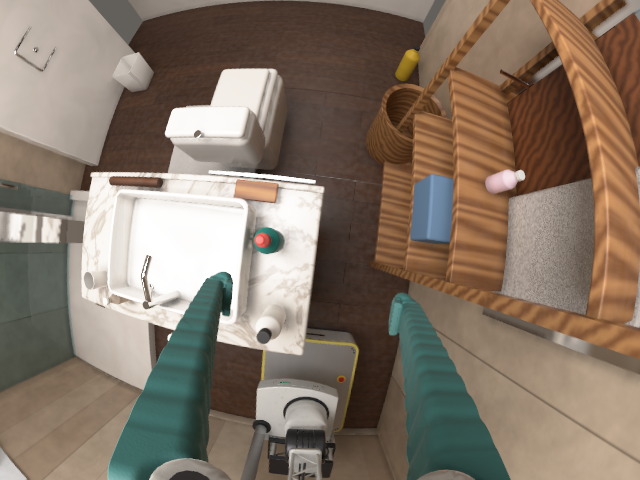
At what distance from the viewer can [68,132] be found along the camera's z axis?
1.05 m

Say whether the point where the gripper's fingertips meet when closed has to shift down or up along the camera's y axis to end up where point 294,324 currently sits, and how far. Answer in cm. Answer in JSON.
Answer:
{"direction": "down", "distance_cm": 18.2}

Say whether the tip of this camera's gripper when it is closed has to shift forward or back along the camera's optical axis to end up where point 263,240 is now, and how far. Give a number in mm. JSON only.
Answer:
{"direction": "forward", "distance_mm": 239}

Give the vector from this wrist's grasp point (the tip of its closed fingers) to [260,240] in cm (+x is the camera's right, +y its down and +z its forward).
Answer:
(-11.9, -7.4, 23.9)

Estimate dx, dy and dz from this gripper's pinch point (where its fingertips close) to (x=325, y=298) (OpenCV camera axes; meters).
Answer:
(0.044, 0.289, 1.240)

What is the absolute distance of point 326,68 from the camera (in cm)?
156.6

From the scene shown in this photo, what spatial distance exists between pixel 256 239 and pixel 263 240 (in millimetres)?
16

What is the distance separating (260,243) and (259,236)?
15 millimetres

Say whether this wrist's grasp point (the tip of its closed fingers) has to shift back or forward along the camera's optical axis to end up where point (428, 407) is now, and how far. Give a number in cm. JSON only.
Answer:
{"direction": "back", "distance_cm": 22.0}

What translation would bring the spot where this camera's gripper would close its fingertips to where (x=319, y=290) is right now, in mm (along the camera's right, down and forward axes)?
(7, 238, 1239)

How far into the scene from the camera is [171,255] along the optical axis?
0.71m

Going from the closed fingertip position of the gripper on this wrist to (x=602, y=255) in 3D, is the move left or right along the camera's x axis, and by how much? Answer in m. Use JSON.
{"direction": "right", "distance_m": 0.391}

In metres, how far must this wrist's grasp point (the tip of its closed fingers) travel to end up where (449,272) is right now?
0.50

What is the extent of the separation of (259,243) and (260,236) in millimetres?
15

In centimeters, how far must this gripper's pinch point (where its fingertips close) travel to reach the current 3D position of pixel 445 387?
21.8

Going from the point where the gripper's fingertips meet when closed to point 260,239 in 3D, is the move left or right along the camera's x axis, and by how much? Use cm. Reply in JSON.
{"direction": "left", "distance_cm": 11.9}

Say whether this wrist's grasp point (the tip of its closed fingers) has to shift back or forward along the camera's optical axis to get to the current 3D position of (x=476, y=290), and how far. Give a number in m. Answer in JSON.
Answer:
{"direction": "forward", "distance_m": 0.172}

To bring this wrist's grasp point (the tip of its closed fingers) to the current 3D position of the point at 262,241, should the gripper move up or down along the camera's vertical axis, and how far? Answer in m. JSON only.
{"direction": "up", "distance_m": 0.072}

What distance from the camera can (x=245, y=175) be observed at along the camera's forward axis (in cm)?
72.2

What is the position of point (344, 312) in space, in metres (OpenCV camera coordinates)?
(0.155, 0.458, 1.535)
